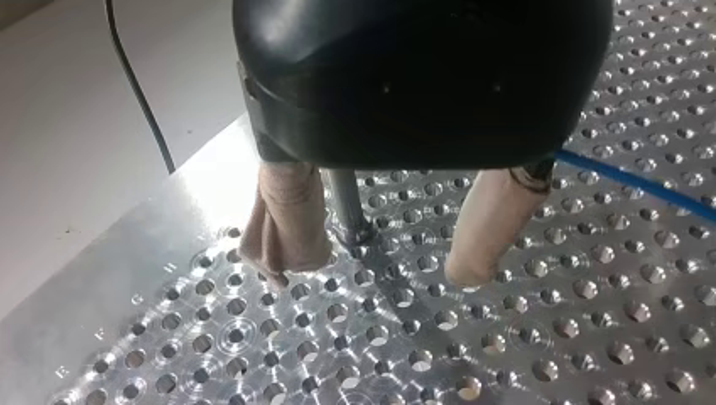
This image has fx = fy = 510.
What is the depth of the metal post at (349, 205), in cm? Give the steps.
Actual size ~ 1.2 cm
Edge pixels: (335, 209), (361, 202)
Apparent size = sqrt((361 - 335)**2 + (209 - 202)**2) = 27 px
Depth = focal length * actual size / apparent size = 510 * 1.2 / 27 = 22.7 cm
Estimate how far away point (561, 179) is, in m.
0.24
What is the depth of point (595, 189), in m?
0.24
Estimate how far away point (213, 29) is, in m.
1.71
